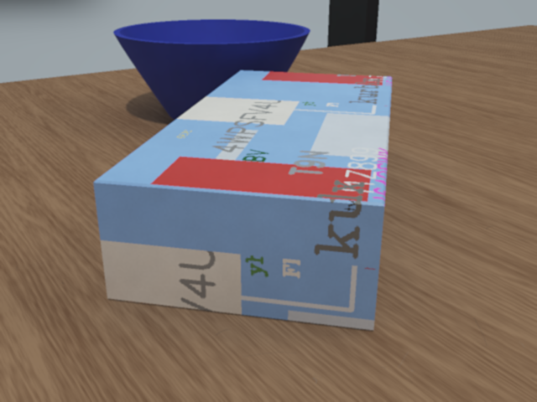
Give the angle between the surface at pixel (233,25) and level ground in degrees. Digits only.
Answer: 64
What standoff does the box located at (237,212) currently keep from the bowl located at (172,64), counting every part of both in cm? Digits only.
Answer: 1.2
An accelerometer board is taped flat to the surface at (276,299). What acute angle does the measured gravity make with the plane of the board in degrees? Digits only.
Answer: 0
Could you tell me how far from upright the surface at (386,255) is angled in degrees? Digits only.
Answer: 90
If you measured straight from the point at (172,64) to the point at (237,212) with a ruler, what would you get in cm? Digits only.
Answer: 24.1
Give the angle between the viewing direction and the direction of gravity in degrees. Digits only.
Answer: 67
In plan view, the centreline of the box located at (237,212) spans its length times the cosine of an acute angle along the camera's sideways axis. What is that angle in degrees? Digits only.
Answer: 78
